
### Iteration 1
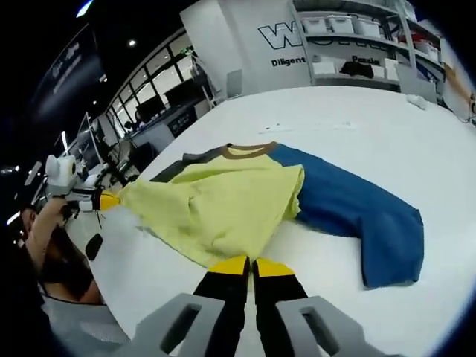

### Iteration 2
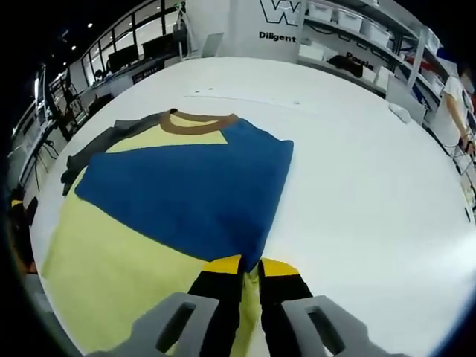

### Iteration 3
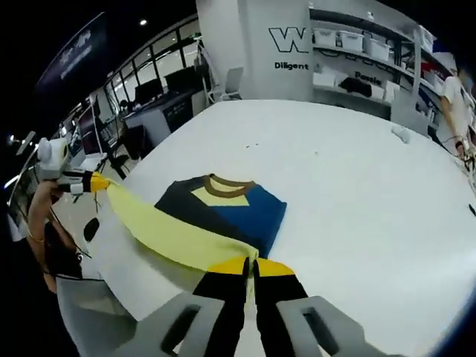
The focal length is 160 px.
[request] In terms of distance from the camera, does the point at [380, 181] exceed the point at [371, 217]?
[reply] Yes.
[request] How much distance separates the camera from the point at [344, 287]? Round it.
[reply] Around 0.13 meters.
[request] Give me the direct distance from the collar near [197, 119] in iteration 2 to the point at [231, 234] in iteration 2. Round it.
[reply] Around 0.19 meters.
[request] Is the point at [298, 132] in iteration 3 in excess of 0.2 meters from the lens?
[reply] Yes.
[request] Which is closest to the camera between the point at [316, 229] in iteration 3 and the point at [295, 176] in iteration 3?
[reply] The point at [316, 229] in iteration 3.
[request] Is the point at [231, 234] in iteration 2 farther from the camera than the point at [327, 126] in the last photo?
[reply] No.
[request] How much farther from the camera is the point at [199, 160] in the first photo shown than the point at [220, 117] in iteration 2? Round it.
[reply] 0.16 meters.
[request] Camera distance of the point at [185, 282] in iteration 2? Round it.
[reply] Around 0.10 meters.
